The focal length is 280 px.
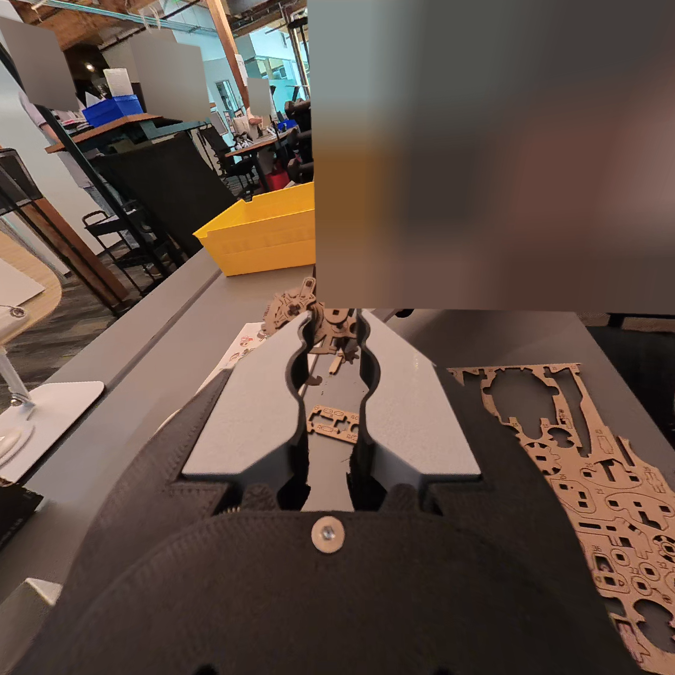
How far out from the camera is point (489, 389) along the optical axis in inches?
9.89

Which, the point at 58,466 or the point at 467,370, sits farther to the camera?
the point at 58,466

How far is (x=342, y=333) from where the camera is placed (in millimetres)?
168

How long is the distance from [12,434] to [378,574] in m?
0.53

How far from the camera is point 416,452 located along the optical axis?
68 mm

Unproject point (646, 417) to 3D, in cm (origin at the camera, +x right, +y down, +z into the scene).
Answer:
(22.3, 5.8, 20.5)

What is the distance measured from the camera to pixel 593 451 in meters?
0.19

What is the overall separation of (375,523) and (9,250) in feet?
1.66

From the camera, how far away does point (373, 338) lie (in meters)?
0.11

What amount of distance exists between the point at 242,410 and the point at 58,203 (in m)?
5.38

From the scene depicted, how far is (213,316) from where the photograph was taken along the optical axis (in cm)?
49.2

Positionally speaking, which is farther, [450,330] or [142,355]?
[142,355]

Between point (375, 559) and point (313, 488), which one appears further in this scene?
point (313, 488)

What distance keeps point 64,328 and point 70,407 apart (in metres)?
3.08

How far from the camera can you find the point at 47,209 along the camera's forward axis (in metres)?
2.16

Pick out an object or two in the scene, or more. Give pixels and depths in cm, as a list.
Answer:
- yellow bin (263, 237): 52.4 cm
- small part fret (334, 425): 26.4 cm

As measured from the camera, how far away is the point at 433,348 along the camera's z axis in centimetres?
30.7

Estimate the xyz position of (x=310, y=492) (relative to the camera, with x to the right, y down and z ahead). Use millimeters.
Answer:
(-21, 123, 225)
